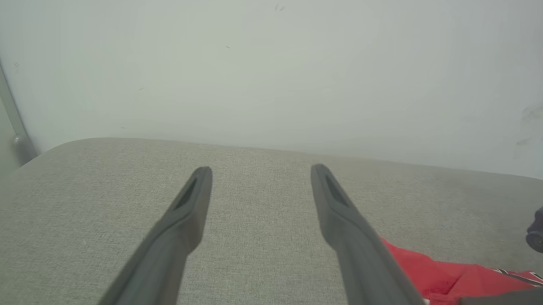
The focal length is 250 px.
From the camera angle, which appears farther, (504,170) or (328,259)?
(504,170)

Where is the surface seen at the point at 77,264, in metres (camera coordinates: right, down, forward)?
(-0.190, 0.110, 0.239)

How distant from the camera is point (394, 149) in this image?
2.316ft

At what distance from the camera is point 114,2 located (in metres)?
0.533

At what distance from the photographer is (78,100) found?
2.108ft

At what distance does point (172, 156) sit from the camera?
43.9 centimetres

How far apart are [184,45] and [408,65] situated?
1.729 feet

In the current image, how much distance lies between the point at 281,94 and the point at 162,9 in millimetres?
321

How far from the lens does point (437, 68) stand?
0.597 metres

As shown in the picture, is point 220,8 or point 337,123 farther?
point 337,123

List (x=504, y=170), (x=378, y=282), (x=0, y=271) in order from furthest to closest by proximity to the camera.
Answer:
(x=504, y=170) → (x=0, y=271) → (x=378, y=282)

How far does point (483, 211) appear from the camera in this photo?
37.8cm

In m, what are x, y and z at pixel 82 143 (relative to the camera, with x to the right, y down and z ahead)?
(-0.361, -0.018, 0.474)

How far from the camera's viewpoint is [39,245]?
0.832ft

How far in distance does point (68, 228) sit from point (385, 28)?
0.668m

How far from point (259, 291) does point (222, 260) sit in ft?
0.166

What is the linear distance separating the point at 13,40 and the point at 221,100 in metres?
0.513

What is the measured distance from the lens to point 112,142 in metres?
0.483

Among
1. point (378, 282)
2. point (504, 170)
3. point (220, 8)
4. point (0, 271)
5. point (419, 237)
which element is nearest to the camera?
point (378, 282)

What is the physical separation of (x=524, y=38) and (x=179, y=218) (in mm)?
846

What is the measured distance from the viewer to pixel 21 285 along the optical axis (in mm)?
215

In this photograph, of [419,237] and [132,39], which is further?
[132,39]

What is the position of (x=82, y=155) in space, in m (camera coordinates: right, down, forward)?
(-0.321, 0.005, 0.422)
